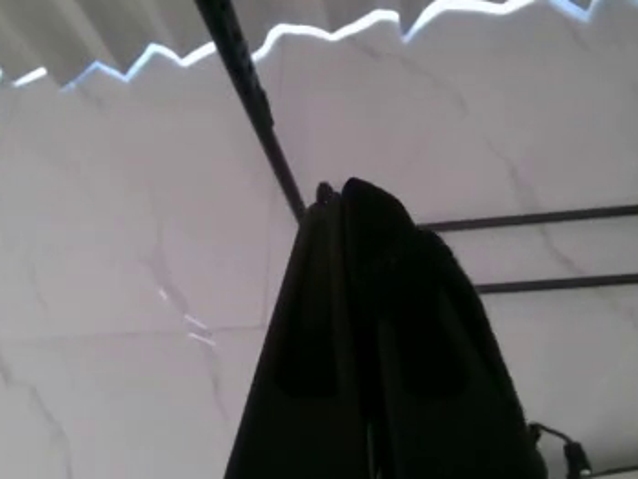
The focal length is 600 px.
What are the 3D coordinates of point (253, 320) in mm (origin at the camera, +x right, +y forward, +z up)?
(-132, 1192, -162)

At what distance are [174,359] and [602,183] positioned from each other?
36.22 inches

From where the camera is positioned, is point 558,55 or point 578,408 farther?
point 558,55

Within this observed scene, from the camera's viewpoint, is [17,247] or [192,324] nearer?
[192,324]

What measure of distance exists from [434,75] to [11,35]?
3.518 feet

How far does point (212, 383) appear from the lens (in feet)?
3.752

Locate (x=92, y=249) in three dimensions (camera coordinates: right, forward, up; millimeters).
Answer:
(-515, 1336, -23)

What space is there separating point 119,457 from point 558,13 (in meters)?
1.368

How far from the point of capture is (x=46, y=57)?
1519 mm

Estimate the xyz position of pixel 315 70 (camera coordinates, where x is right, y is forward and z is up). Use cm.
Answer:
(-1.0, 147.2, 42.0)

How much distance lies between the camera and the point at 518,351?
42.39 inches

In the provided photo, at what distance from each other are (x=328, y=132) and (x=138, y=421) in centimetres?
74.3

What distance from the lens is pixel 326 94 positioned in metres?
1.433

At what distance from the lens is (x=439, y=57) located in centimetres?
142.5

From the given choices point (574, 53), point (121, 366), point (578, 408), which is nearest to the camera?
point (578, 408)

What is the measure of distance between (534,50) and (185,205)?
2.890 ft

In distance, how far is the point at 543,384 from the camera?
3.431ft

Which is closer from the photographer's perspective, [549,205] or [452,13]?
[549,205]

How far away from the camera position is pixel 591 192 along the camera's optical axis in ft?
3.937

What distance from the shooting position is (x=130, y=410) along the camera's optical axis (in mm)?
1143

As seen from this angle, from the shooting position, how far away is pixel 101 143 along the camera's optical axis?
4.838ft

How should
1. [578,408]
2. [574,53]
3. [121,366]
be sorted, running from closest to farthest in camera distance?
1. [578,408]
2. [121,366]
3. [574,53]

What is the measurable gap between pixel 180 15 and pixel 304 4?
1.007 feet
